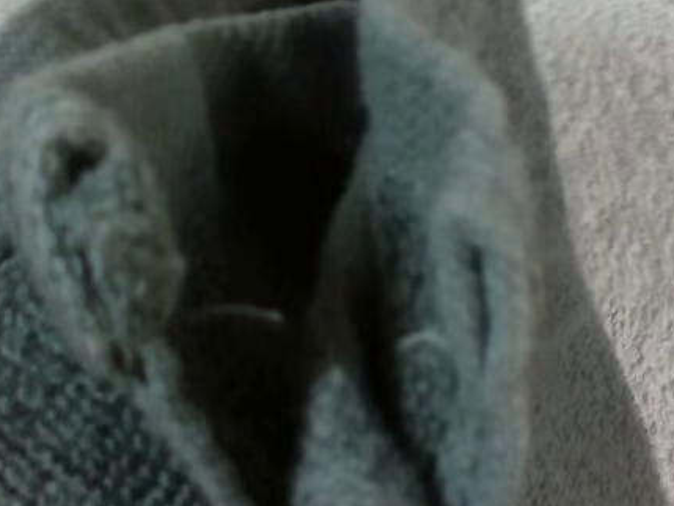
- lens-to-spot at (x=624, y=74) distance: 20.5 cm
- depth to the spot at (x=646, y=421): 22.4 cm
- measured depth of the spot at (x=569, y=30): 20.2 cm
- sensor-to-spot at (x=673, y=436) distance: 22.5 cm
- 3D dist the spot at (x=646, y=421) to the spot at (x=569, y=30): 9.2 cm
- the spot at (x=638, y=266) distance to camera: 21.5 cm
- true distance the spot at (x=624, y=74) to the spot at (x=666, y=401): 7.6 cm
